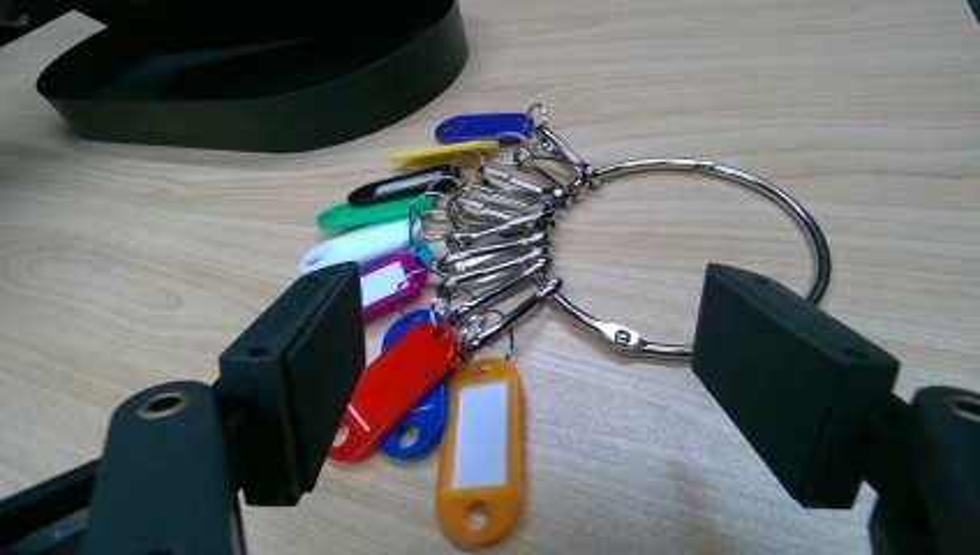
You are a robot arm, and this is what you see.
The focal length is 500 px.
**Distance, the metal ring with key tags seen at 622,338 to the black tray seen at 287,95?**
7.2 inches

